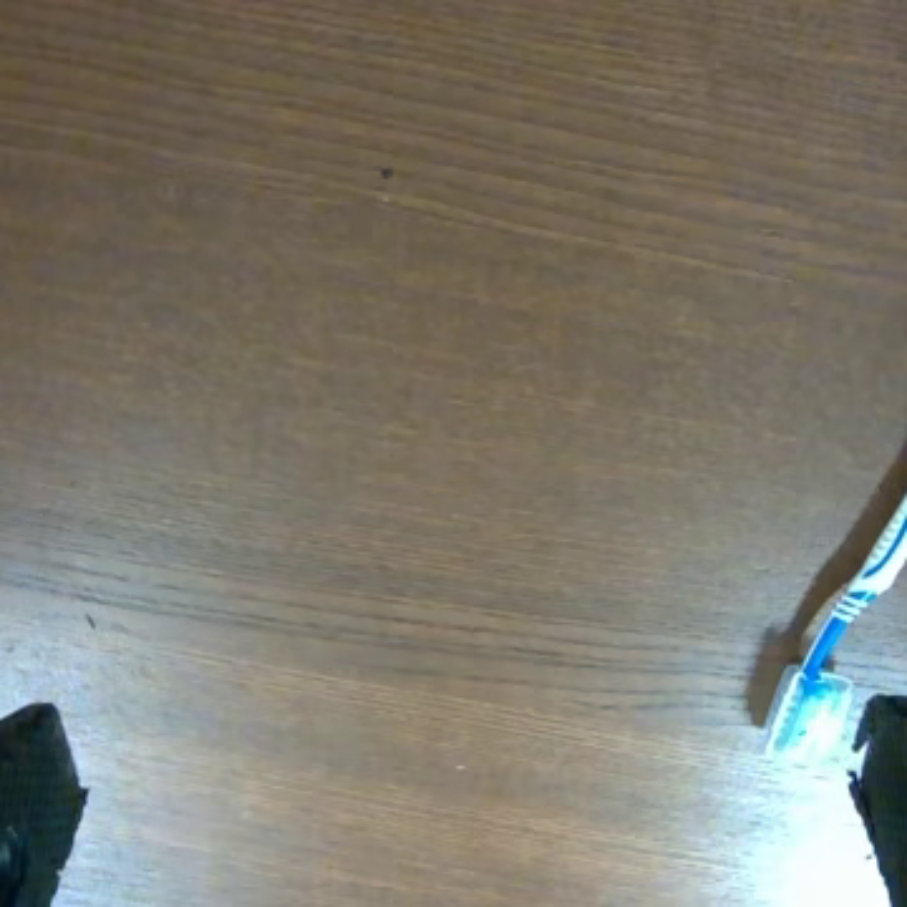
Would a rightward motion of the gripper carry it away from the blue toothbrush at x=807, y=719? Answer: No.
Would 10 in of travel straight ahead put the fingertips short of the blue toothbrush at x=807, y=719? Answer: No.
